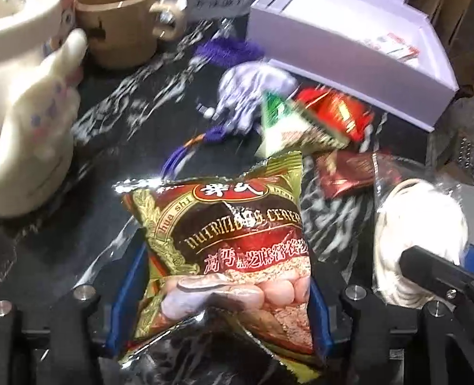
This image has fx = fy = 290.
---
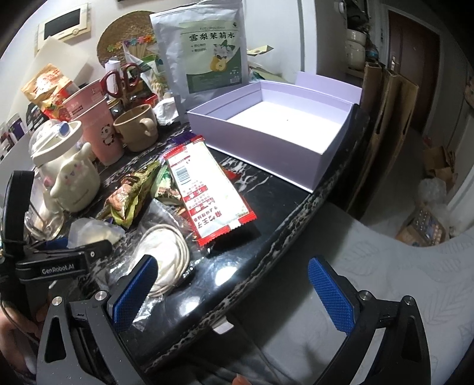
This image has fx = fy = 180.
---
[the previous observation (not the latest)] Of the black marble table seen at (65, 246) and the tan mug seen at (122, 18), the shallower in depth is the black marble table.
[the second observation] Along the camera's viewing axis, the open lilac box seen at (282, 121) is 318 millimetres out.
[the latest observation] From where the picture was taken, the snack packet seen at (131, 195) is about 178 millimetres away.
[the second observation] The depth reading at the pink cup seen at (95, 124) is 239 millimetres.
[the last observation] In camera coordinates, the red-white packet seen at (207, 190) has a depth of 180 millimetres.
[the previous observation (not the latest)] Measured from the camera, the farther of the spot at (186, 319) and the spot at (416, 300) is the spot at (416, 300).
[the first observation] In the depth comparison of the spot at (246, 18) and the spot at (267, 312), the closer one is the spot at (267, 312).
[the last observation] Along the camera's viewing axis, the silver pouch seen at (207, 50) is 264 millimetres out.
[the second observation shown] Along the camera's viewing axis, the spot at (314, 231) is 463 millimetres out.
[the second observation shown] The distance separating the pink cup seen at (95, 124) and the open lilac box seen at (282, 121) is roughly 353 millimetres.
